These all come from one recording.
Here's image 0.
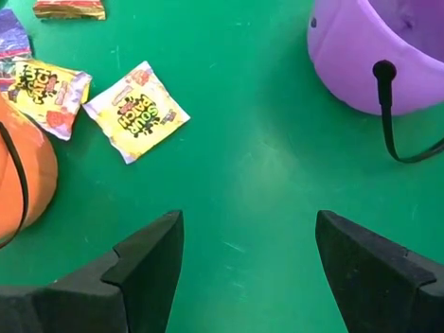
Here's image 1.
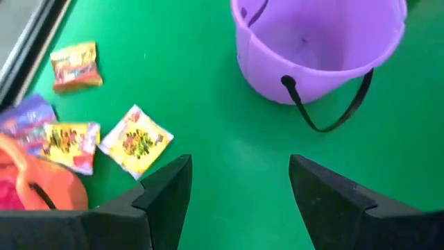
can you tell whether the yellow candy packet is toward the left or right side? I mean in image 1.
Left
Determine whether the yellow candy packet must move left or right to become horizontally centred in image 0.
Right
